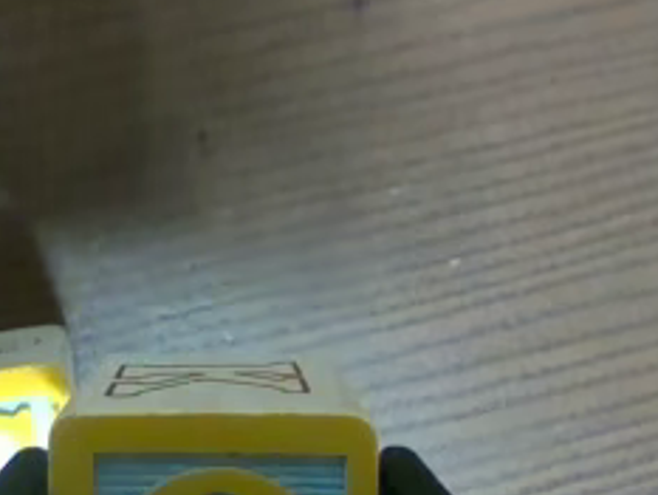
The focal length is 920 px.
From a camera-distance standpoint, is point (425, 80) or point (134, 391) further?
point (425, 80)

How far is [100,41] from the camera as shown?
15.7 cm

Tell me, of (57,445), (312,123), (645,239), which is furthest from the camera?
(645,239)

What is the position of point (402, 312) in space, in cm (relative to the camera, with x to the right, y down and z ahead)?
(1.3, 1.2, 17.9)

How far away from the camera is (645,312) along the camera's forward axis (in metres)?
0.193

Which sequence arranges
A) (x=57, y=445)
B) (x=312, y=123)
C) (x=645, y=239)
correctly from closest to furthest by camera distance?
1. (x=57, y=445)
2. (x=312, y=123)
3. (x=645, y=239)

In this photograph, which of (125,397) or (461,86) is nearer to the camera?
(125,397)

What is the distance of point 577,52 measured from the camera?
0.603ft

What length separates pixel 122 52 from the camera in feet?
0.521

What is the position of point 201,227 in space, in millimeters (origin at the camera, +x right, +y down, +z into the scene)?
(-23, -4, 166)

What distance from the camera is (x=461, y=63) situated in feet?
0.581

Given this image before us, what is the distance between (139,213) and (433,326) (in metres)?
0.060

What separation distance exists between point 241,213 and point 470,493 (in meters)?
0.071

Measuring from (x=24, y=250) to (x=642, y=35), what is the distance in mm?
126

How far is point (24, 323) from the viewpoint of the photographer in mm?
159

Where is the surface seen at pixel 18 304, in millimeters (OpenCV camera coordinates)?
(-55, 10, 158)

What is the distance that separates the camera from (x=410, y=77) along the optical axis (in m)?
0.174

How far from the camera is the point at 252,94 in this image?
6.53 inches

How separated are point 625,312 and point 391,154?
0.058m

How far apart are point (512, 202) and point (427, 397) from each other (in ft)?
0.134

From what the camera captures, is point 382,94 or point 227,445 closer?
point 227,445

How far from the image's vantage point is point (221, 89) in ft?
0.539
